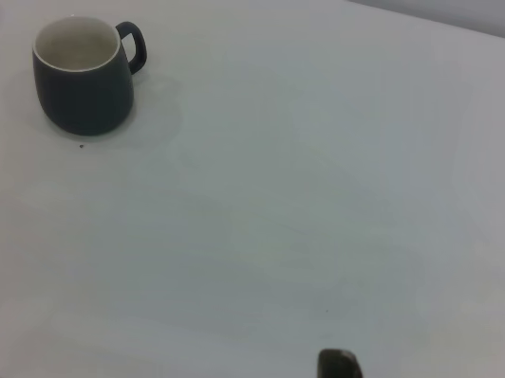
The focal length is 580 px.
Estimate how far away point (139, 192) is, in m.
0.56
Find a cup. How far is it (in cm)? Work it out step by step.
Position in the image: (83, 70)
Endpoints: (34, 70), (131, 81)
Apparent size = sqrt((131 - 34)^2 + (81 - 70)^2) = 98 px
Physical size: about 9.2 cm
Distance = focal length * physical size / apparent size = 580 * 9.2 / 98 = 54.4 cm
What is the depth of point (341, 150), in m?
0.61
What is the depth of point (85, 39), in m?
0.57
